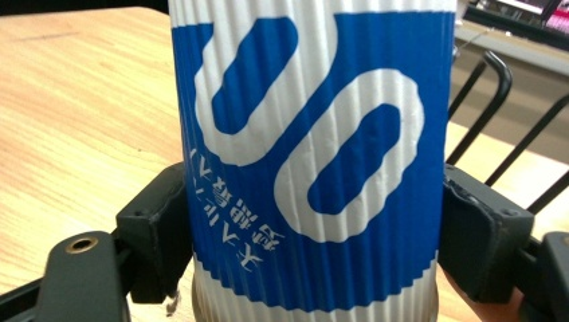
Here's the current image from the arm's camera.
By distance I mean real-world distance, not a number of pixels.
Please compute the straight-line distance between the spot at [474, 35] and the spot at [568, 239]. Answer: 149.7 centimeters
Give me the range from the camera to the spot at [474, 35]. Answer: 123.0 centimeters
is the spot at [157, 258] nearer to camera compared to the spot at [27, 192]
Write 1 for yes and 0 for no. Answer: 1
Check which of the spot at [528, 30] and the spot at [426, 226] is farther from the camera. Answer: The spot at [528, 30]
